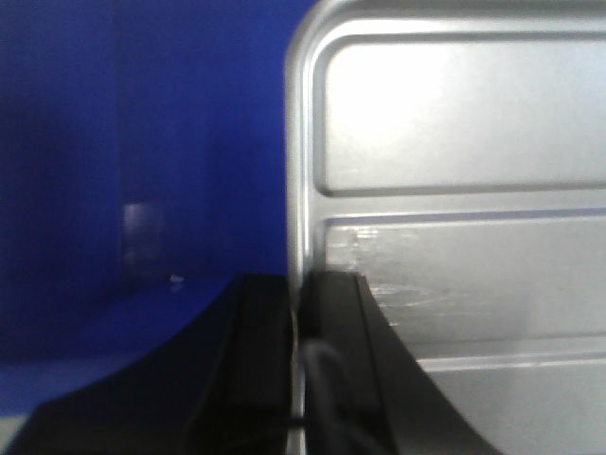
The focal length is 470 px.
In this photo, of pixel (434, 224) and pixel (81, 264), the more distant one is pixel (81, 264).
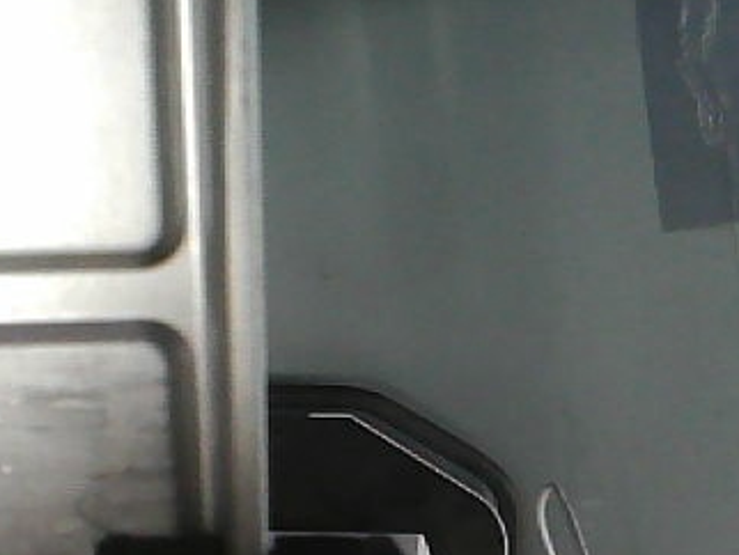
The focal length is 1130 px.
In this photo, of pixel (712, 436) and pixel (104, 356), the more distant one is pixel (712, 436).
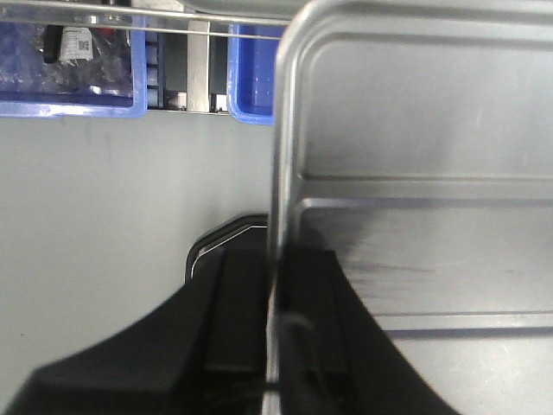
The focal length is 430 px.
In this photo, of pixel (184, 166) and pixel (484, 371), the more distant one is pixel (184, 166).
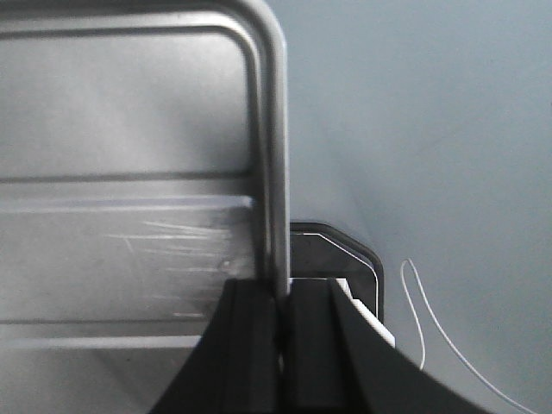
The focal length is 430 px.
In this photo, of pixel (227, 360) and pixel (523, 34), the more distant one is pixel (523, 34).
